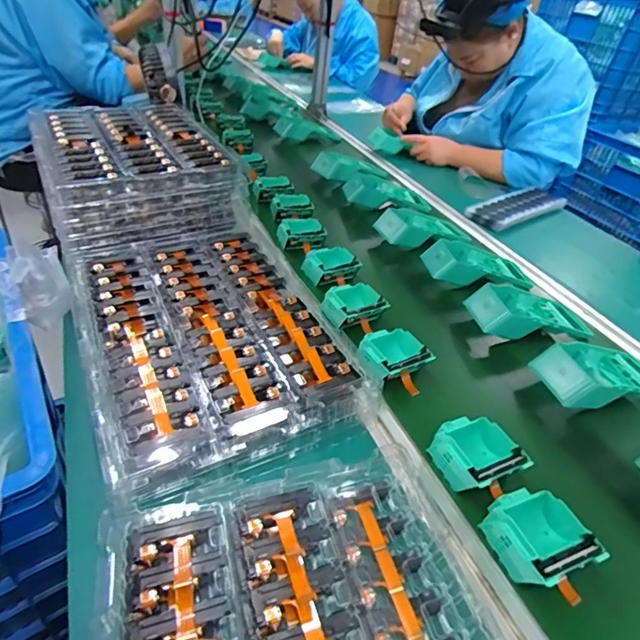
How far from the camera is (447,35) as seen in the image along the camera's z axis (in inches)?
42.09

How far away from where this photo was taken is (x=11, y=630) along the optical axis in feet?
1.64

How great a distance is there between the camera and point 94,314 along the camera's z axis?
527 mm

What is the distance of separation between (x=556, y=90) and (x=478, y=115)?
0.19m

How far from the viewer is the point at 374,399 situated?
1.604ft

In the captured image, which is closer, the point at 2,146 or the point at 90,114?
the point at 90,114

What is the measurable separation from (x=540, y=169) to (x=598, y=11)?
3.882 ft

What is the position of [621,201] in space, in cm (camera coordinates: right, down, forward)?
(111.6, -44.0, 166.2)

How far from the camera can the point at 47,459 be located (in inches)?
15.30

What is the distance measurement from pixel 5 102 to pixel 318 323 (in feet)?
4.14

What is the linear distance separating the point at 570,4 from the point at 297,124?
1.44 m

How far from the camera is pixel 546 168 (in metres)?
1.14

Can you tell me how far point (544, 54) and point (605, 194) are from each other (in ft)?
2.66

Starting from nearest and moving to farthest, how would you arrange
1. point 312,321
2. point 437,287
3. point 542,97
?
point 312,321 → point 437,287 → point 542,97

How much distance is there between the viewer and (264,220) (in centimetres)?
95.9

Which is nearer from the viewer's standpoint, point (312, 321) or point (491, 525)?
point (491, 525)

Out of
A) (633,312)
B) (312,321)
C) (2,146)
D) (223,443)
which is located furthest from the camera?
(2,146)

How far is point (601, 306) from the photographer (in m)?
1.05

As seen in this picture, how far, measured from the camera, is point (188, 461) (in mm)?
405

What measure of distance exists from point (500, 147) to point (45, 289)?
1.13m

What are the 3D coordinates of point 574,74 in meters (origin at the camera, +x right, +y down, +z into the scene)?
(0.643, -0.620, 1.132)

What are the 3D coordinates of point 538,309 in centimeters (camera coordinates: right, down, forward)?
(34.6, -1.6, 71.0)

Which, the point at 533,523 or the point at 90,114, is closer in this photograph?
the point at 533,523
